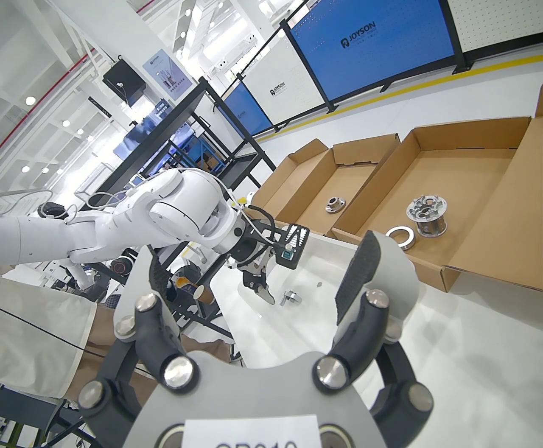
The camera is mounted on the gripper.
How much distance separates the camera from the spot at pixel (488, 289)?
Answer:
Approximately 10.0 in.
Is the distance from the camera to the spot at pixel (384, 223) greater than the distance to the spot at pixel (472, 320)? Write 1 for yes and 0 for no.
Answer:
1
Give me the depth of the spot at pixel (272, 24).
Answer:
Approximately 130.1 in.
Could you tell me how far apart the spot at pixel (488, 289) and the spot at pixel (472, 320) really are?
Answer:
Approximately 2.0 in.
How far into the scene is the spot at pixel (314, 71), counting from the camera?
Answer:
Approximately 87.5 in.
